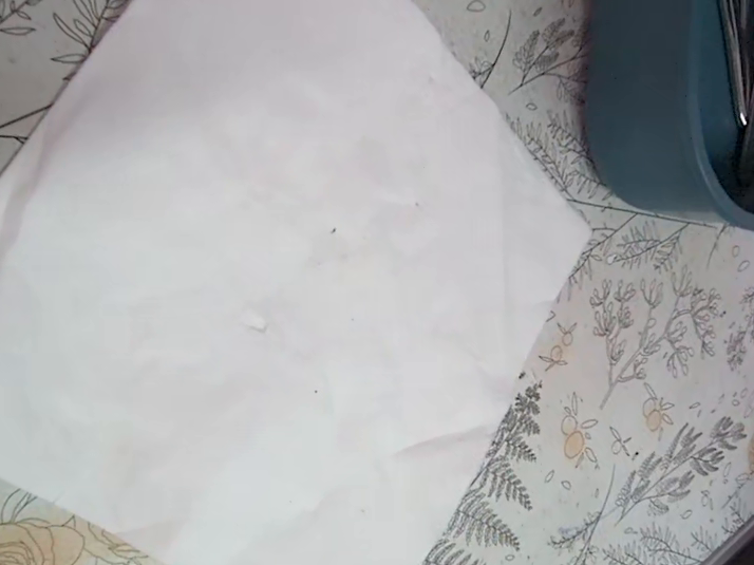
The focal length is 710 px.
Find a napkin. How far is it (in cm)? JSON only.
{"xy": [215, 334], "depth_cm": 23.4}
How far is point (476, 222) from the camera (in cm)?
28.7
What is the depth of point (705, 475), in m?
0.393
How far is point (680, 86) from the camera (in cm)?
25.7
